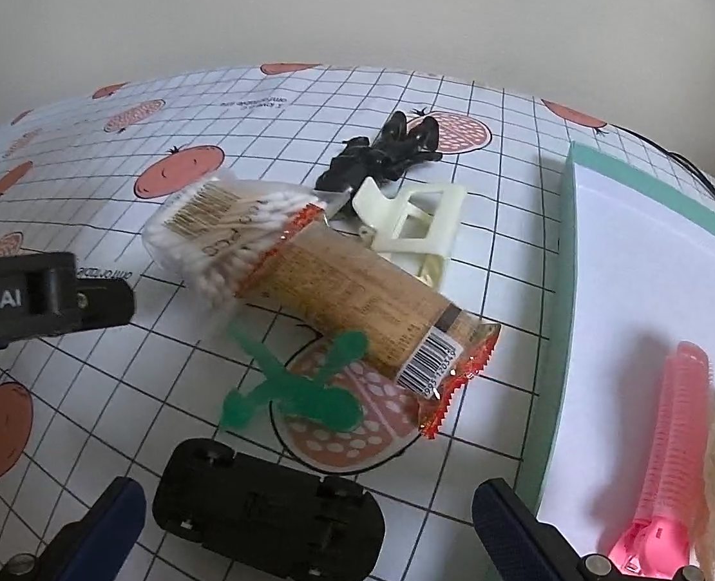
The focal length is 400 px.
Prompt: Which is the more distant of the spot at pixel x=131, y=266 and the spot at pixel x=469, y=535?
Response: the spot at pixel x=131, y=266

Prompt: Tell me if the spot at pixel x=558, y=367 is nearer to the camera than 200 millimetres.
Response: yes

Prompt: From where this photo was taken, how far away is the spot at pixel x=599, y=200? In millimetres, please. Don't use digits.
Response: two hundred twenty-three millimetres

